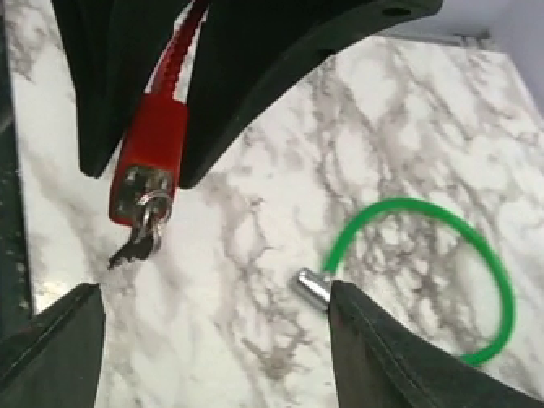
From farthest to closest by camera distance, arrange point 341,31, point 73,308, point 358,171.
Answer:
point 358,171, point 341,31, point 73,308

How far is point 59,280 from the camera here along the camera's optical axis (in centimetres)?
49.3

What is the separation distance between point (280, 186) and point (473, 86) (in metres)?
0.383

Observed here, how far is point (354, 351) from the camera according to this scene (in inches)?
4.60

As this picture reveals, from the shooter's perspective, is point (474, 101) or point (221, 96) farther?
point (474, 101)

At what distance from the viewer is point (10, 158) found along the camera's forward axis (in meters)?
0.538

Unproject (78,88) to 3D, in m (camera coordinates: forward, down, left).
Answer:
(0.216, -0.039, 0.066)

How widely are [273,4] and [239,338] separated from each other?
14.92 inches

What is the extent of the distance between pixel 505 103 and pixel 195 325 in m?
0.584

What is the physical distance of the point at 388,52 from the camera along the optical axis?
84.0 cm

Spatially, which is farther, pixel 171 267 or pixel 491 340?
pixel 491 340

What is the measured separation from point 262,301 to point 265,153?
0.166 metres

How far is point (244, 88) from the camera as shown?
20.7 cm

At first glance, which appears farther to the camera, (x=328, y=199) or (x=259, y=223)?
(x=328, y=199)

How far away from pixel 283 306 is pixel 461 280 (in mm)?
218

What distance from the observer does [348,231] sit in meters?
0.636

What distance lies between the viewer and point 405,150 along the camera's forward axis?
74.8 cm

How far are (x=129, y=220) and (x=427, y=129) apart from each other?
0.646 metres

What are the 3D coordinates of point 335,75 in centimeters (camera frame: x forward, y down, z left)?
(76.9, -15.3, -7.5)

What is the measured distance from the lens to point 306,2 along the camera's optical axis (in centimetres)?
18.5

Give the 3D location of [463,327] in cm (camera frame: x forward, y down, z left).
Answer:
(64.2, 12.3, -19.1)

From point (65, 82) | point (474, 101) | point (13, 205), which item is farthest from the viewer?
point (474, 101)

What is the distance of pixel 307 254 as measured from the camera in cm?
61.0
